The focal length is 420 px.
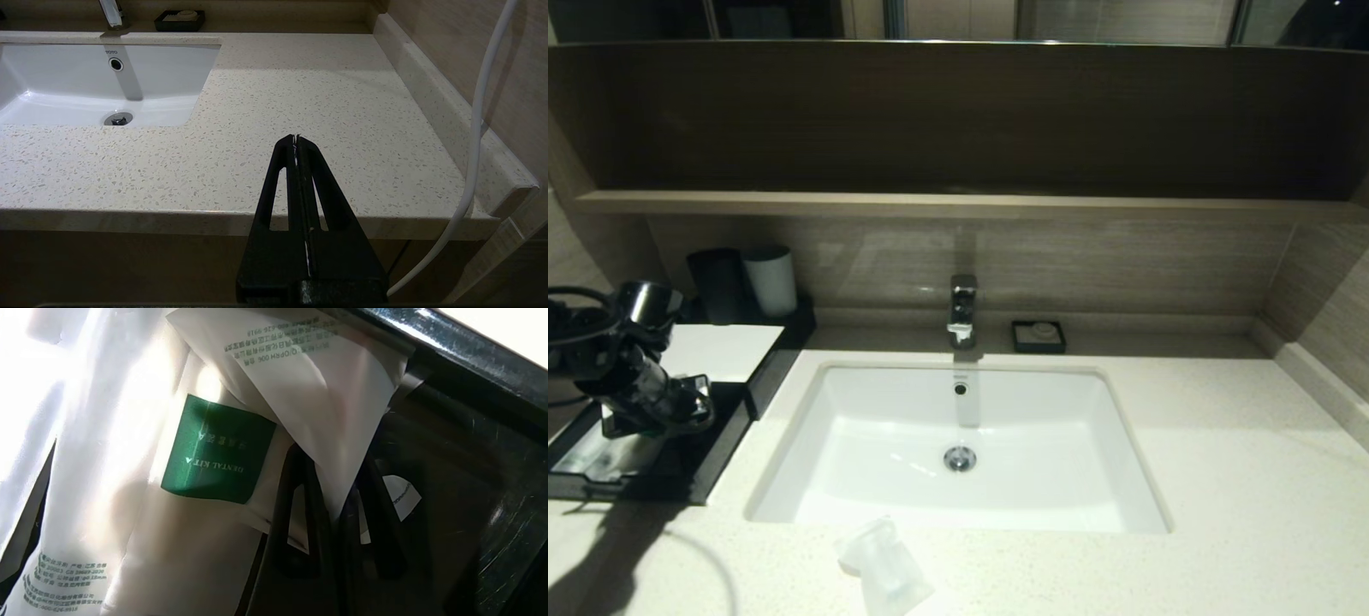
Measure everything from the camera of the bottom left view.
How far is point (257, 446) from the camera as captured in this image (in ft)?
0.423

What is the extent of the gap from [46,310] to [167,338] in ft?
0.118

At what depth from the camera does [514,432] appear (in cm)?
12.6

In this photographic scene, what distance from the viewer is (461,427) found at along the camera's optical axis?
0.419 feet

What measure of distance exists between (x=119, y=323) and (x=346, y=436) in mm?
73

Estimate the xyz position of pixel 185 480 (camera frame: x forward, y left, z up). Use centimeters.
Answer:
(12.7, 2.7, -0.6)

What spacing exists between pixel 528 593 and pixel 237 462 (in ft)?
0.336

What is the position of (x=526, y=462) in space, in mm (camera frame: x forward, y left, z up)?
(127, -79, 0)

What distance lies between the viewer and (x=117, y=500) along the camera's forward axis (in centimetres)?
13.0

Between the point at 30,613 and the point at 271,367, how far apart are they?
10.4 cm

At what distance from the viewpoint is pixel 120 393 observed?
0.416 feet

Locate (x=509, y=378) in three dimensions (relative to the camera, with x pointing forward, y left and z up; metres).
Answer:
(0.077, -0.045, 0.016)

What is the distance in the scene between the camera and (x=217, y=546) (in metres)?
0.137

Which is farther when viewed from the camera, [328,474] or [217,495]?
[217,495]

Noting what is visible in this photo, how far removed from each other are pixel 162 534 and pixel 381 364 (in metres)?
0.084

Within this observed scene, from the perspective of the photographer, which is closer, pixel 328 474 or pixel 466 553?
pixel 328 474

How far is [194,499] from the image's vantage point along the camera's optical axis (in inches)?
5.17

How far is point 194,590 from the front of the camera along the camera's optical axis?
0.454 feet

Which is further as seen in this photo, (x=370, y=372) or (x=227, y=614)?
(x=227, y=614)

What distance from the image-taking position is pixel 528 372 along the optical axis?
0.077 meters
